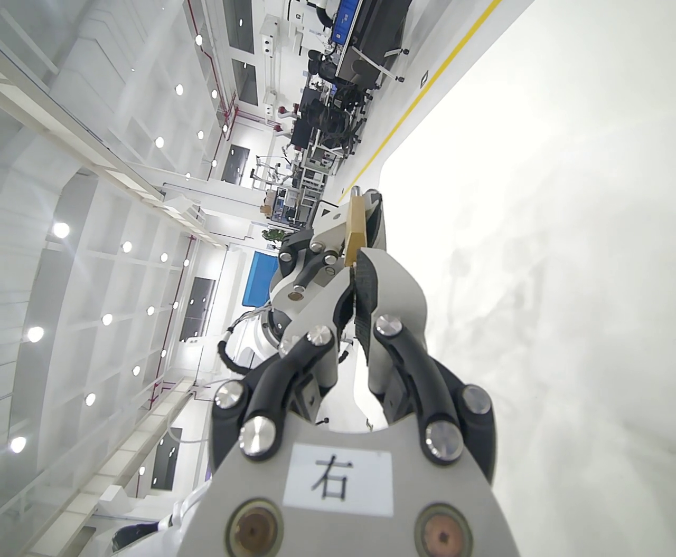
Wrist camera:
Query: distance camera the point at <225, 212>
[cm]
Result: 484.9 cm
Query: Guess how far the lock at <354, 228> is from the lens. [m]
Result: 0.137 m
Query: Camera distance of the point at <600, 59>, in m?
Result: 0.187 m
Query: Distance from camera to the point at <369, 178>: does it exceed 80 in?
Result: yes
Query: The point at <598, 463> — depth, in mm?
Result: 149 mm
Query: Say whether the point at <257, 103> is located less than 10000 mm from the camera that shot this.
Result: yes
